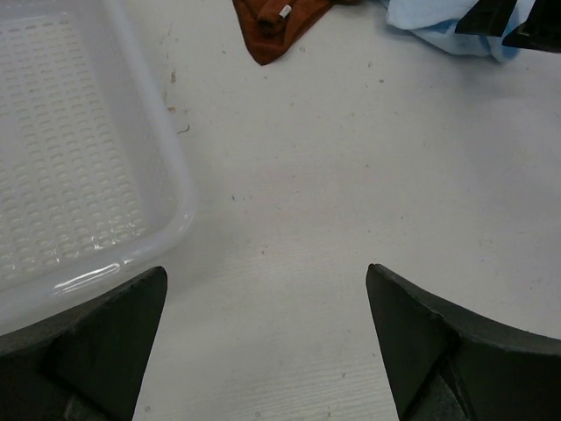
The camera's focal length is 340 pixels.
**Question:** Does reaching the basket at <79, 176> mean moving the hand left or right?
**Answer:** Left, judging by the image.

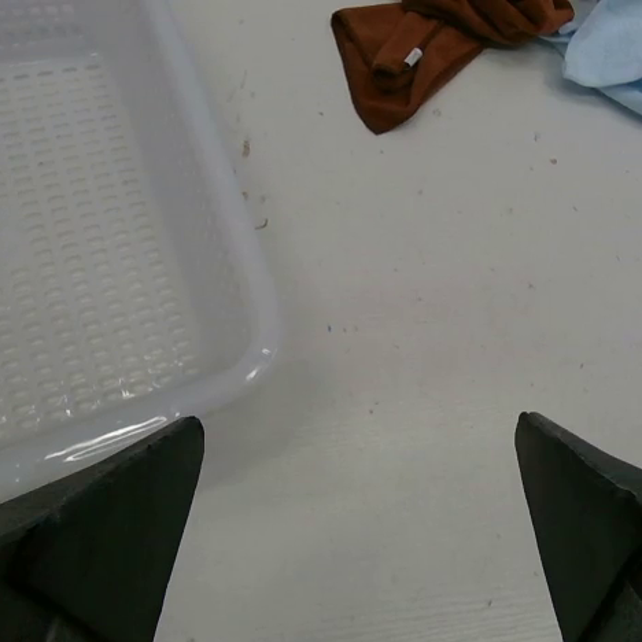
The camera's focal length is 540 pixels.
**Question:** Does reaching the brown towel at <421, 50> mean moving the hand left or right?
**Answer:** Right, judging by the image.

